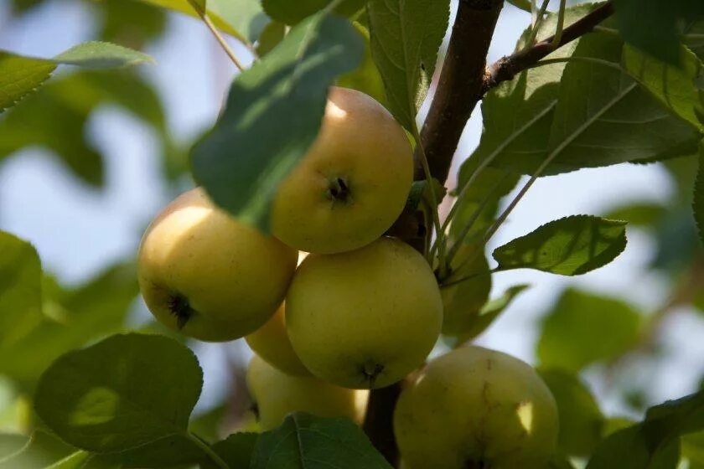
> Give me a length estimate for the yellow apple at (345, 179). Report lengths in m.
0.050m.
> Given the green leaf at (272, 116) and the yellow apple at (345, 179), return the one farther from the camera.
The yellow apple is further away.
